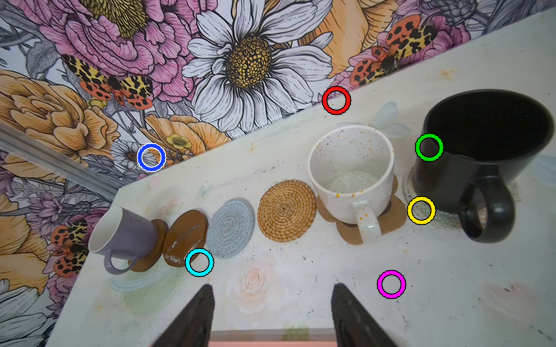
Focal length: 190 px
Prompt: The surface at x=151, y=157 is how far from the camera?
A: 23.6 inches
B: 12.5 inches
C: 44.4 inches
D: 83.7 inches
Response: A: 23.6 inches

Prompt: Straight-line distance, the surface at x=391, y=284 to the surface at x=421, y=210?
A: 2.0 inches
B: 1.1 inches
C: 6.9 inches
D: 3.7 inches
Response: D: 3.7 inches

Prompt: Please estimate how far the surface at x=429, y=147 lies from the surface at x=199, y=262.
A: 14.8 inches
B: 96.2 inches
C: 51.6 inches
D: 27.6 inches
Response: A: 14.8 inches

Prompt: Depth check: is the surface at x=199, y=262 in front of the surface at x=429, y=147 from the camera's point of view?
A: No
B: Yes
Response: A: No

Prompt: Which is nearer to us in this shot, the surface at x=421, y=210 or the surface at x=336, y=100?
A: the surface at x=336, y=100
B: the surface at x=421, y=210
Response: B: the surface at x=421, y=210

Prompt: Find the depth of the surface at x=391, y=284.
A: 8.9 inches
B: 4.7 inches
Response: A: 8.9 inches

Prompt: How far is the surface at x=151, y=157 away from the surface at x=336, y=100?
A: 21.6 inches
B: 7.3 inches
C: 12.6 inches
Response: A: 21.6 inches

